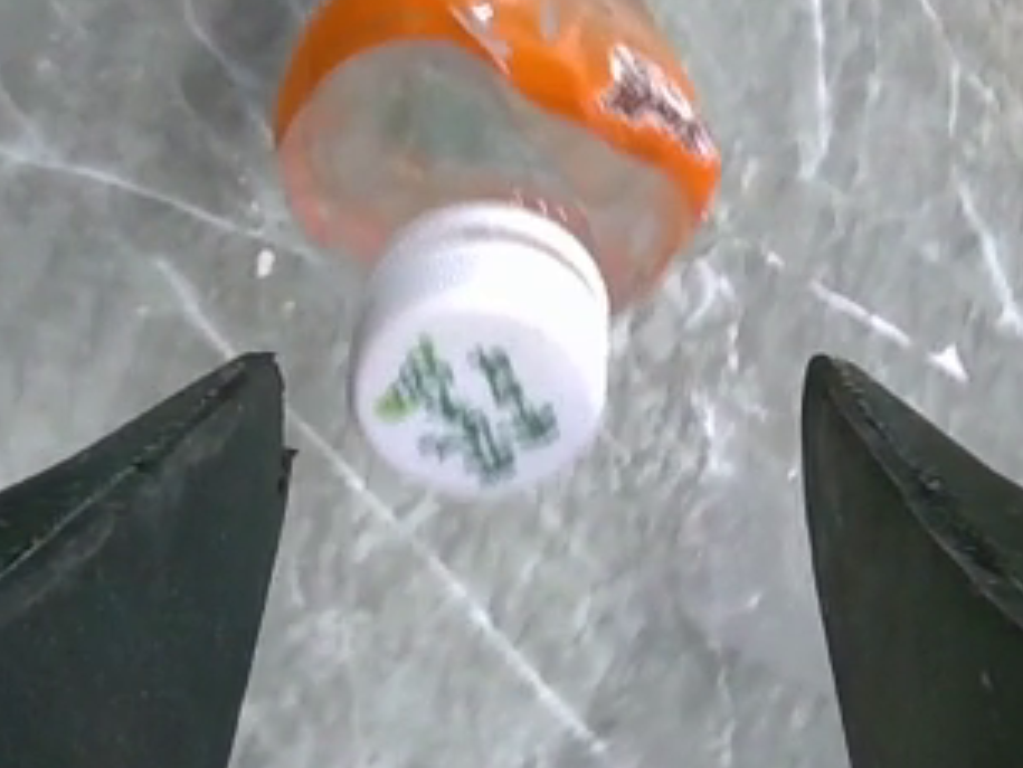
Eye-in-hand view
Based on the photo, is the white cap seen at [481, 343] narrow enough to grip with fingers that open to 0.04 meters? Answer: Yes
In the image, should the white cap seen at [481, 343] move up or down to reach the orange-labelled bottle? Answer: Up
